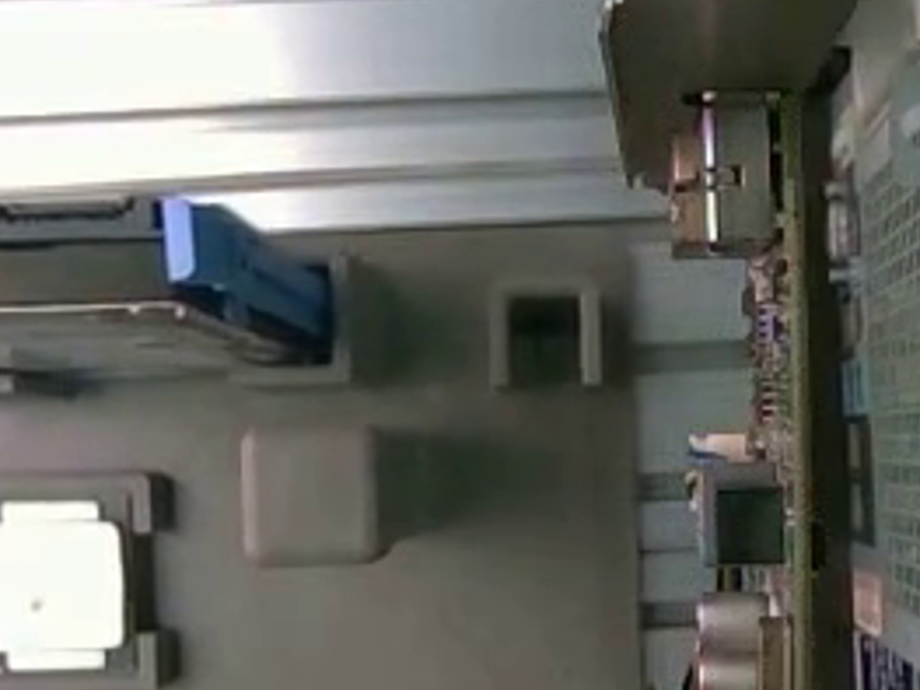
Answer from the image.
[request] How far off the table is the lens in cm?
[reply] 43.1
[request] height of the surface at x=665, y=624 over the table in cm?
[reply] 0.0
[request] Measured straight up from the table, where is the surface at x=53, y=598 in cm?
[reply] 2.3
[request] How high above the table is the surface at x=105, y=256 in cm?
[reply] 15.7
